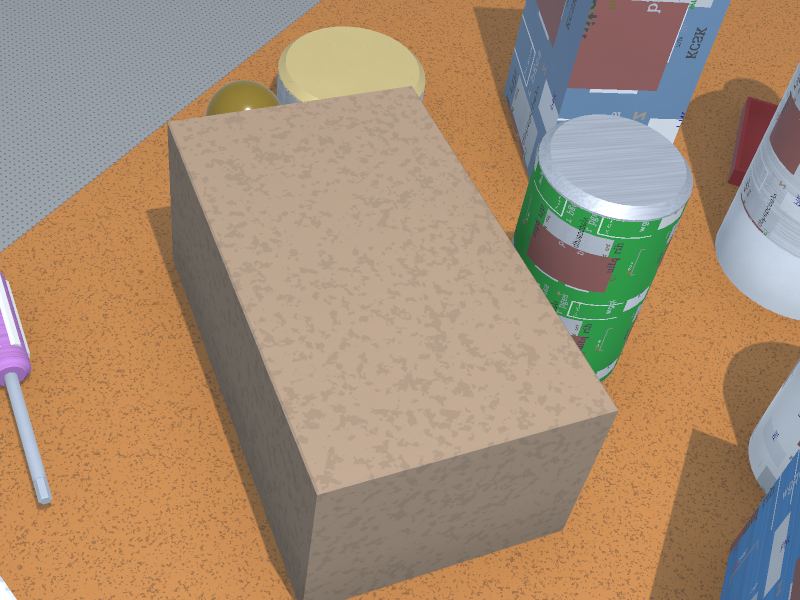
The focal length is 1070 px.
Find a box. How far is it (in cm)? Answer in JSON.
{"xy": [376, 341], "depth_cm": 40.6}
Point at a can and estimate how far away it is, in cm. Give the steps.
Pixel: (601, 225)
Edge pixels: (521, 208), (657, 268)
Size in pixels = √((657 − 521)² + (268 − 208)²) = 149 px
Physical size ≈ 6.4 cm
Depth = focal length × physical size ÷ size in pixels = 1070 × 6.4 ÷ 149 = 46.0 cm
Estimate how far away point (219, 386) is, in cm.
49.2
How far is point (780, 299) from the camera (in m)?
0.565
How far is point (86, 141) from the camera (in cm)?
176.6
